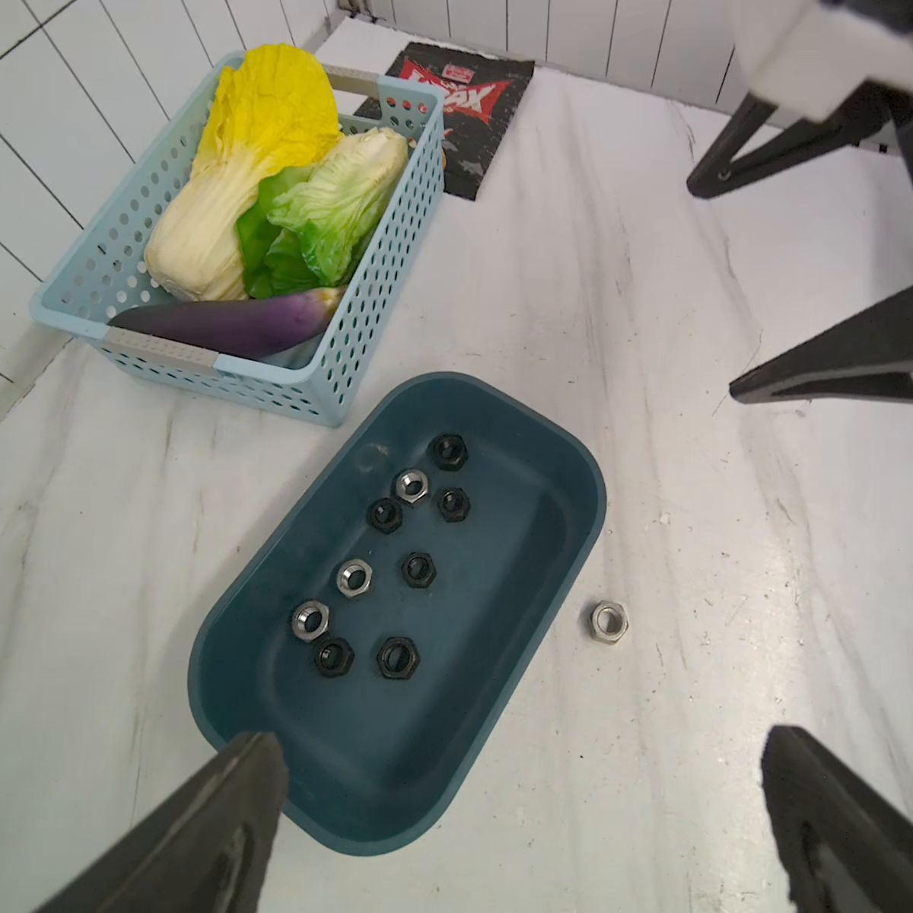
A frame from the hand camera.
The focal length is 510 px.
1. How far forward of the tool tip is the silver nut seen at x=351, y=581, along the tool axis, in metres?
0.212
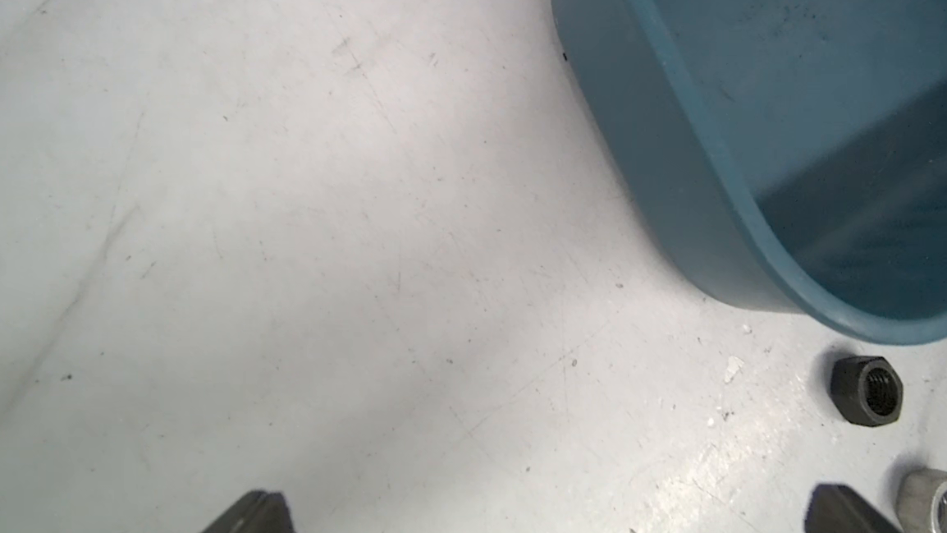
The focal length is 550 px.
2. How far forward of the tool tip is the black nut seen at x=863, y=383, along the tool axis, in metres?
0.079
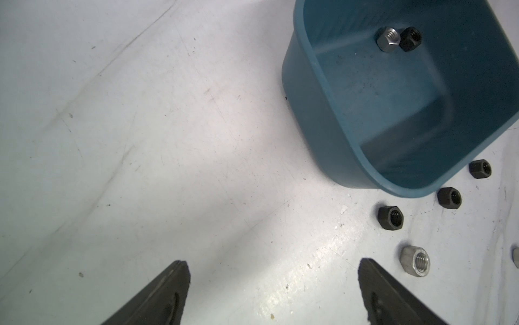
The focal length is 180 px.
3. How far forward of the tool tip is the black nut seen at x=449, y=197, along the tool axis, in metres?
0.105
